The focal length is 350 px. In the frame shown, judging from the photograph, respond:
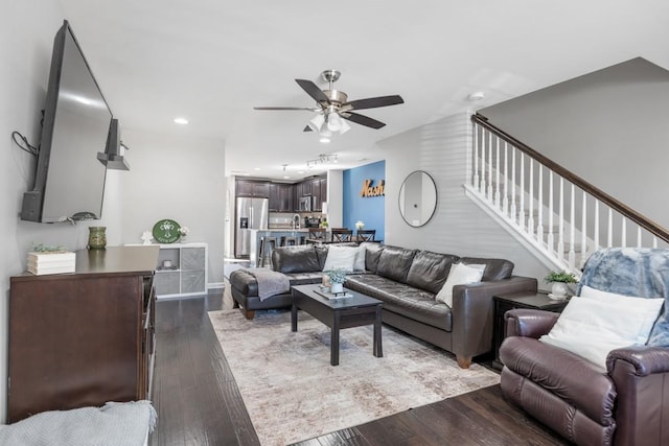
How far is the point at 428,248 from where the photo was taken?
496cm

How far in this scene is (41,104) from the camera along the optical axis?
1.80 meters

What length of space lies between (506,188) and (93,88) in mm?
3963

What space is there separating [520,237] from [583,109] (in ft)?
5.68

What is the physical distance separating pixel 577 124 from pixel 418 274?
2545mm

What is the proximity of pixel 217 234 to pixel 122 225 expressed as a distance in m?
1.39

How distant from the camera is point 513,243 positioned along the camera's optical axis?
3777mm

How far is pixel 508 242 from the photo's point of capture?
151 inches

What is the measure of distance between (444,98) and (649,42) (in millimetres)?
1701

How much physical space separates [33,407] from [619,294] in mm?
3236

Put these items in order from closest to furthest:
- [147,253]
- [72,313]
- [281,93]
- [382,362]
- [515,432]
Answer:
[72,313]
[515,432]
[147,253]
[382,362]
[281,93]

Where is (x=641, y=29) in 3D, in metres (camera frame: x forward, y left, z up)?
(2.37, -2.10, 1.33)

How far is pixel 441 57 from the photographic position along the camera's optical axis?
112 inches

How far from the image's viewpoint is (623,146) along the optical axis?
364 centimetres

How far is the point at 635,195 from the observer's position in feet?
11.6

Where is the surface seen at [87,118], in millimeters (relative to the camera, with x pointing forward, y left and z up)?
(2014, 1442, 610)

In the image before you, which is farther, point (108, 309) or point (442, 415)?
point (442, 415)

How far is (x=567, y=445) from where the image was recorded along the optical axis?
1923 mm

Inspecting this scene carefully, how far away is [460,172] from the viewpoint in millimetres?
4418

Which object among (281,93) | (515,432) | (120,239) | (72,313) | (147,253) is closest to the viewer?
(72,313)

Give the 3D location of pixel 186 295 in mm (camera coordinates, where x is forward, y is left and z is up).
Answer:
(5348, 2291, -1117)

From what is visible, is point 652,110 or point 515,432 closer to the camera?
point 515,432
